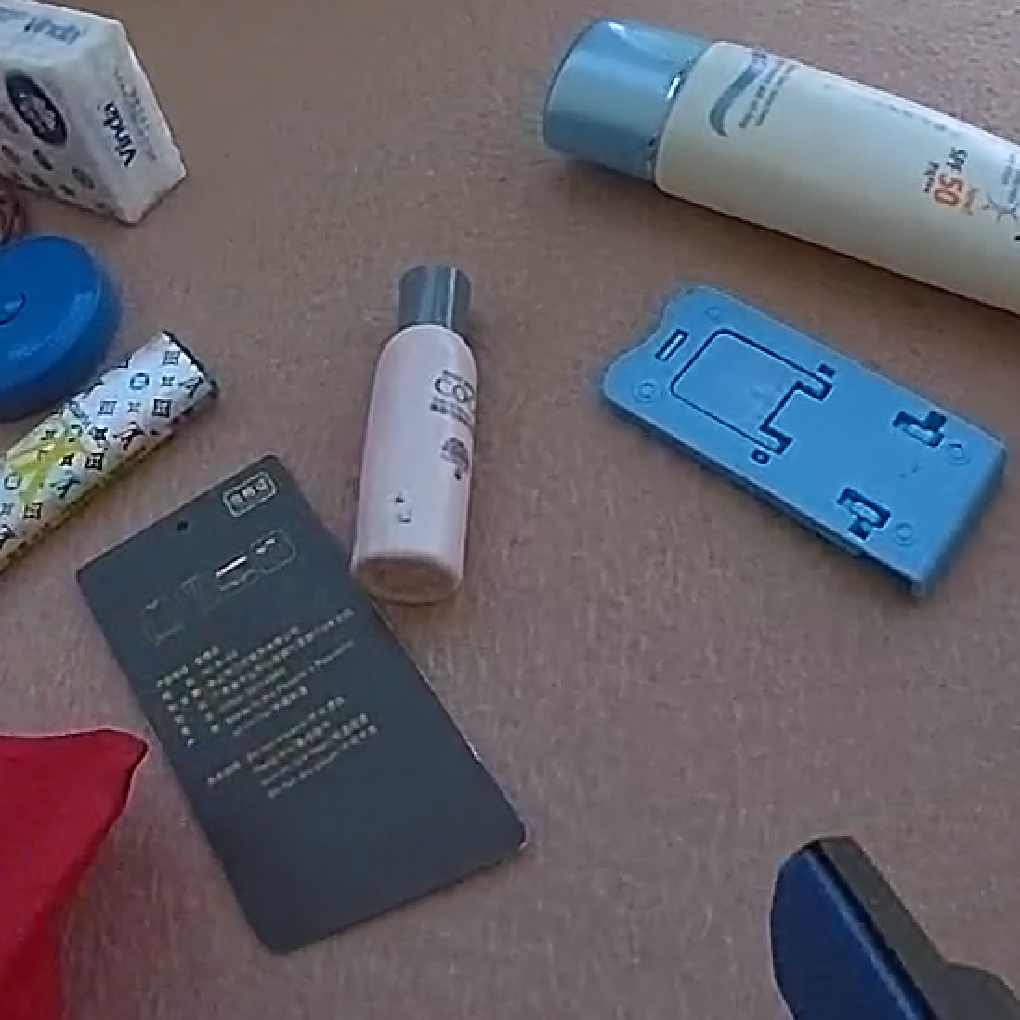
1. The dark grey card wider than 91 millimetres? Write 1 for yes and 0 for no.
0
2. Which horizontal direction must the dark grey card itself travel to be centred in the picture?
Right
